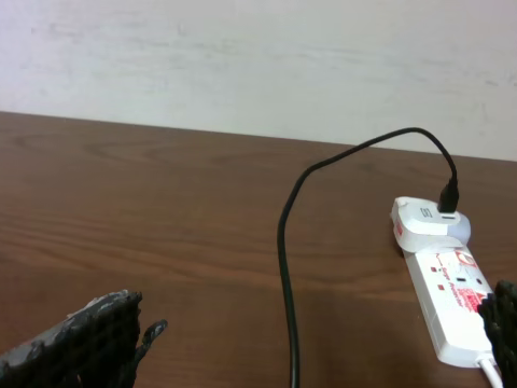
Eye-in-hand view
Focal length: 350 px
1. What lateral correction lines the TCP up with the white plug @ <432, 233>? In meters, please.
Roughly 0.123 meters right.
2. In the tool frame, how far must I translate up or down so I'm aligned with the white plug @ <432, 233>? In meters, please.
You'd move 0.106 meters down.
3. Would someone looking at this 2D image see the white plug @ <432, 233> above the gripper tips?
Yes.
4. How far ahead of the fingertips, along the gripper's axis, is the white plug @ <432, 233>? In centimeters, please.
22.1 centimeters ahead.
